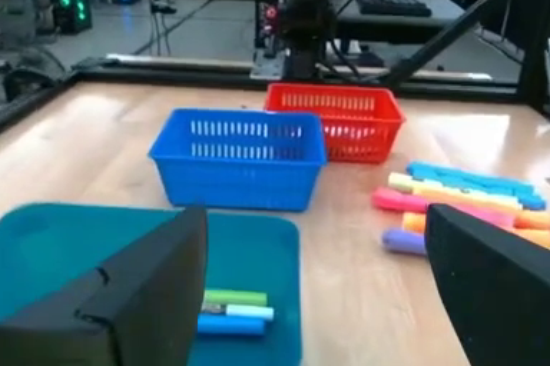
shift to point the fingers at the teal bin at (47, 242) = 163 mm left / 118 mm down.
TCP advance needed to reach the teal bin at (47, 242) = 175 mm.
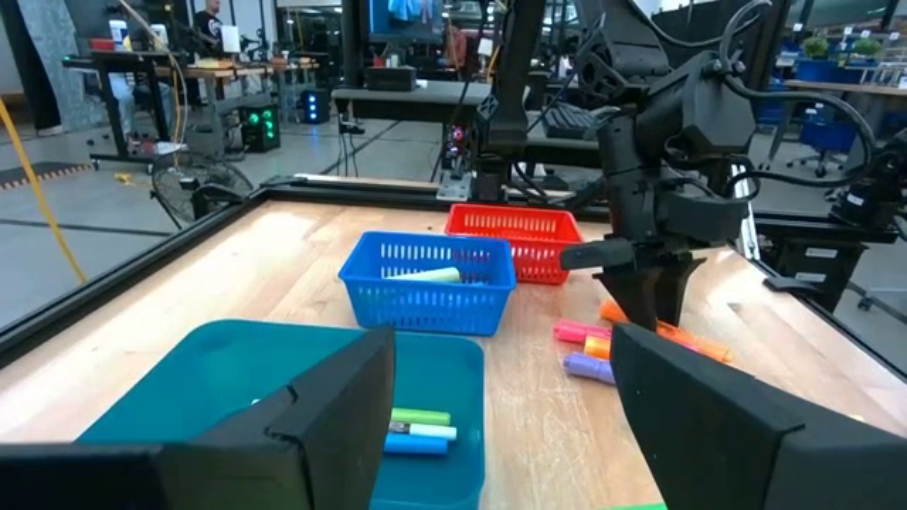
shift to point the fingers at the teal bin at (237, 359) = 162 mm left / 116 mm down.
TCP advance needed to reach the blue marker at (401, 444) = 136 mm.
